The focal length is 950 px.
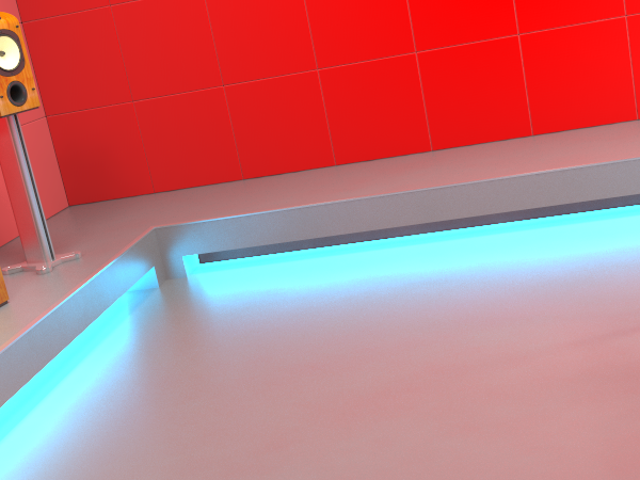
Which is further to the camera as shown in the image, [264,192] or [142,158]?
[142,158]

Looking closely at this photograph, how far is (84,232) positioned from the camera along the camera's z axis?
4.44 m

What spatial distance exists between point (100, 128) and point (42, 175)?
1.28 feet

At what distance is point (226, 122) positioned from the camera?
488cm

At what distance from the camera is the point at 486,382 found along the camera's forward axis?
2.66m

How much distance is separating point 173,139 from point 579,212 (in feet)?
6.97

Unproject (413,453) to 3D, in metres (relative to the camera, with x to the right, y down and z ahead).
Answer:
(0.23, 0.53, 2.35)

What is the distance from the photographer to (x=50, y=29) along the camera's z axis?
490 cm

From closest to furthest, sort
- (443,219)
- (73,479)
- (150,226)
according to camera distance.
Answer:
(73,479) < (443,219) < (150,226)

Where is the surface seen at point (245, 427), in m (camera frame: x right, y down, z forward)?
(-0.21, 0.52, 2.68)

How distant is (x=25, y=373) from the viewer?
3.07 meters

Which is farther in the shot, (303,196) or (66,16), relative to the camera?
(66,16)

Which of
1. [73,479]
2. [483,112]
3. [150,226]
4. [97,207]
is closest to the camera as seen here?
[73,479]

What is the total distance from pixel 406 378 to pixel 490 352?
0.27m

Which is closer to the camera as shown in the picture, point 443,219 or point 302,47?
point 443,219

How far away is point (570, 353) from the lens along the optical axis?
274 centimetres

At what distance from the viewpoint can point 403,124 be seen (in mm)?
4719

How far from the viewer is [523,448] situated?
2.27 metres

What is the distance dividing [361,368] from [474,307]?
21.0 inches

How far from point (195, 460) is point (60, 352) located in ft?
3.16

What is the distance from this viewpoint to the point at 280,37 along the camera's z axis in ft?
15.4

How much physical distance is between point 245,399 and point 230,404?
48 millimetres

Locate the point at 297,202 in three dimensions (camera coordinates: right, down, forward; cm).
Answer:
(-10, -17, 419)
